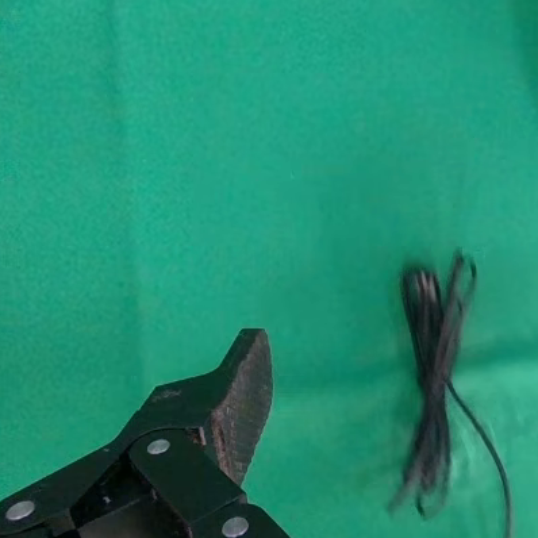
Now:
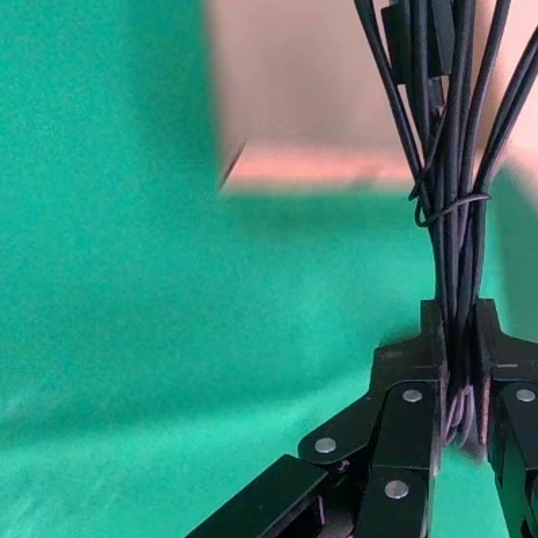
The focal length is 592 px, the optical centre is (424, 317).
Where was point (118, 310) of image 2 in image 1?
[526, 249]
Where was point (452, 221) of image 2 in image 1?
moved
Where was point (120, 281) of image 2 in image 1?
[525, 224]
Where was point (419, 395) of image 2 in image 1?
on the gripper
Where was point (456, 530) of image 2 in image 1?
out of view
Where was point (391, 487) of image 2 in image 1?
on the gripper
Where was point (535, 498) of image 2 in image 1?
on the gripper
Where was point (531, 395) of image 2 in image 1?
on the gripper
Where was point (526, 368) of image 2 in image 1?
on the gripper
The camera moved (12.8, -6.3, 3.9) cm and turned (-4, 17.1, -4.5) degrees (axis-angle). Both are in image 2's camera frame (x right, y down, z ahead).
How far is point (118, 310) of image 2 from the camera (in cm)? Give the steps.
Match in image 1: (526, 249)
Lens distortion: small
Without the rotation = (526, 249) rotated by (4, -17.1, 4.5) degrees = (355, 208)
Parallax in x = 355 - 118 = 237 px
Pixels from centre = 355 - 424 = -69 px
Depth = (focal length * move right - pixels from centre * move ahead) / parallax = (592 * 12.8 - (-69) * 3.9) / 237 = (7577.6 - (-269.1)) / 237 = 7846.7 / 237 = 33.1 cm
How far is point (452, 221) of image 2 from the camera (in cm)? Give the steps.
Match in image 1: it moved, so can't triangulate
Estimated depth ~ 13.9 cm
